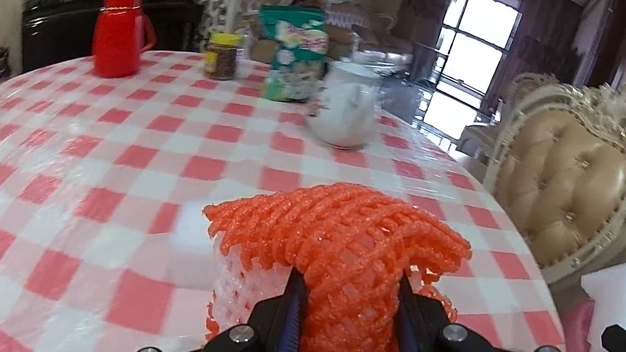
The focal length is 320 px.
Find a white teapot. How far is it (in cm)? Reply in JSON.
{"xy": [342, 111], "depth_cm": 51.0}
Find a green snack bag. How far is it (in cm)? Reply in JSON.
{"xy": [299, 33], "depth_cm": 62.4}
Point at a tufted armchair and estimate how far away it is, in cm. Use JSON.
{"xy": [575, 169], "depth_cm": 60.1}
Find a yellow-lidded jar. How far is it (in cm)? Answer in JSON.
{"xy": [224, 45], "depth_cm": 66.1}
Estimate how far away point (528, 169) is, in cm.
74.3
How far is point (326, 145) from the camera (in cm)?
56.6
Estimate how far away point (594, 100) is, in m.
0.632
